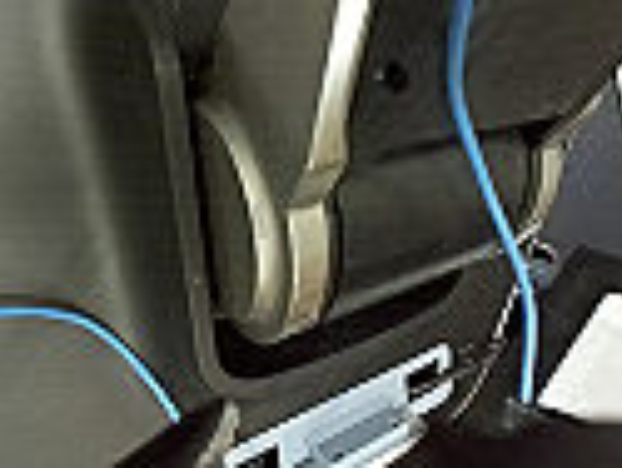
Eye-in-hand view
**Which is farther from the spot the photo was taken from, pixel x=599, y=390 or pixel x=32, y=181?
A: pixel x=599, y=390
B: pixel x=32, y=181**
A: pixel x=599, y=390

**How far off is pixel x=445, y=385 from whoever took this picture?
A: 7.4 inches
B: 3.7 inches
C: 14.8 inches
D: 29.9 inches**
C: 14.8 inches

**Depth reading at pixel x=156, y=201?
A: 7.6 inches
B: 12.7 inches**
A: 7.6 inches

